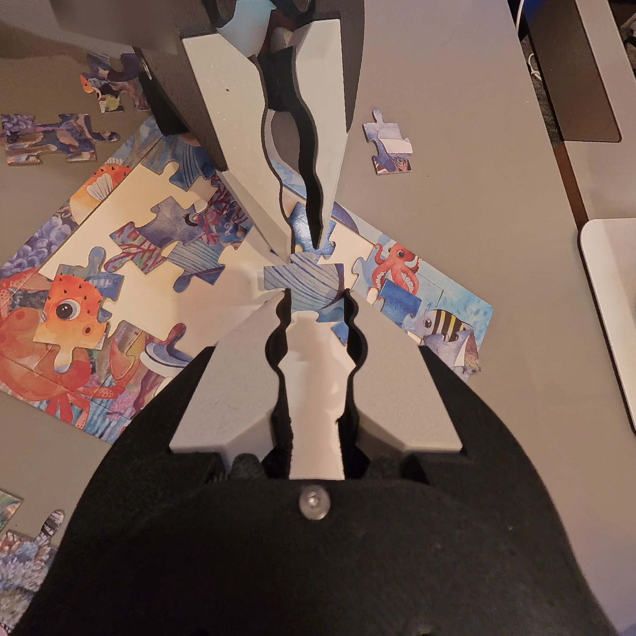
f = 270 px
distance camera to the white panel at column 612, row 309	257 mm.
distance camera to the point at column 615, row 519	223 mm.
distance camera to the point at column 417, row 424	68 mm.
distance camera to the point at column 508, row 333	229 mm.
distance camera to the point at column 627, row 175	301 mm.
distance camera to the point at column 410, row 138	239 mm.
